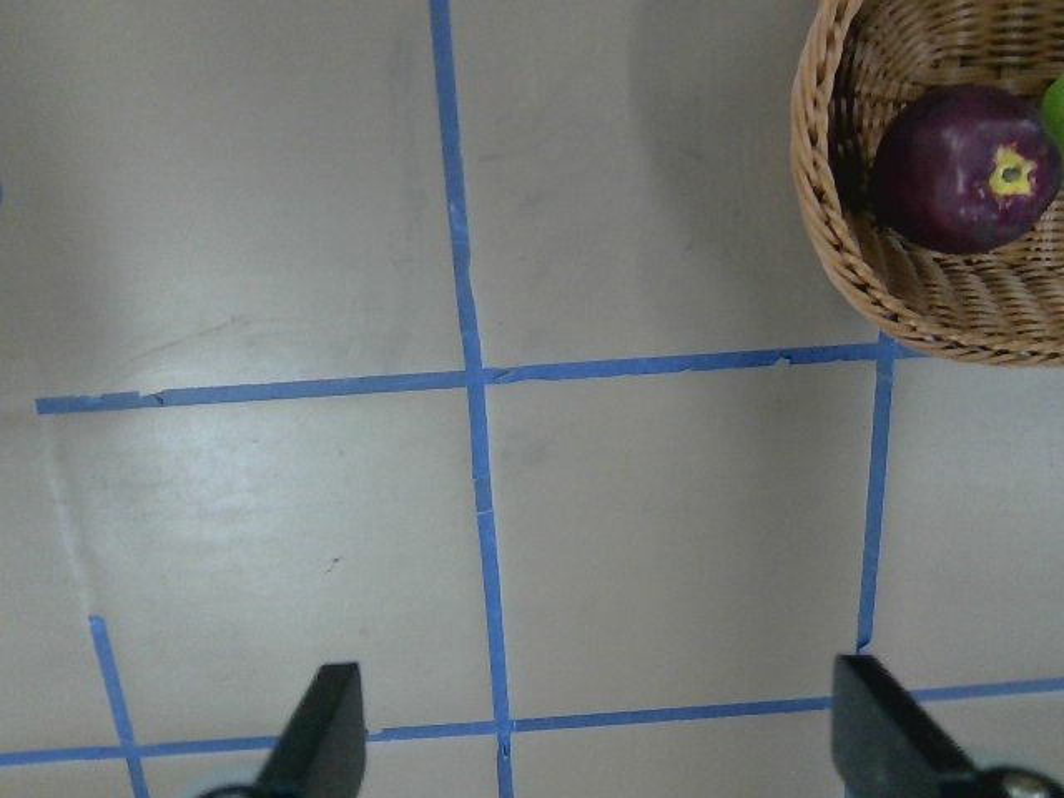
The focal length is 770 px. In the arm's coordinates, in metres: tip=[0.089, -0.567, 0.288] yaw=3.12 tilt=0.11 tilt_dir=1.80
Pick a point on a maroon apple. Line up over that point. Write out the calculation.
Maroon apple: at (965, 167)
Going straight down, the gripper lands at: (543, 392)
Error right in the picture ≈ 0.180 m
Error up in the picture ≈ 0.114 m
Picture right, in the arm's axes = (cos(yaw), sin(yaw)) = (cos(3.12), sin(3.12)) = (-1.000, 0.022)
Picture up, in the arm's axes = (-sin(yaw), cos(yaw)) = (-0.022, -1.000)
Move = error right · picture right + error up · picture up = 0.180 · (-1.000, 0.022) + 0.114 · (-0.022, -1.000) = (-0.183, -0.110) m
New position = tip + move = (0.089, -0.567) + (-0.183, -0.110) = (-0.094, -0.677) m
Length of the move = √((-0.183)² + (-0.110)²) = 0.214 m
Lined up before moving (within 0.02 m)? 0.214 ≥ 0.02, so no
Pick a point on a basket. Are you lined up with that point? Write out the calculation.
Basket: at (832, 251)
Going straight down, the gripper lands at: (543, 392)
Error right in the picture ≈ 0.132 m
Error up in the picture ≈ 0.078 m
Picture right, in the arm's axes = (cos(yaw), sin(yaw)) = (cos(3.12), sin(3.12)) = (-1.000, 0.022)
Picture up, in the arm's axes = (-sin(yaw), cos(yaw)) = (-0.022, -1.000)
Move = error right · picture right + error up · picture up = 0.132 · (-1.000, 0.022) + 0.078 · (-0.022, -1.000) = (-0.134, -0.075) m
New position = tip + move = (0.089, -0.567) + (-0.134, -0.075) = (-0.045, -0.642) m
Length of the move = √((-0.134)² + (-0.075)²) = 0.154 m
Lined up (within 0.02 m)? 0.154 ≥ 0.02, so no
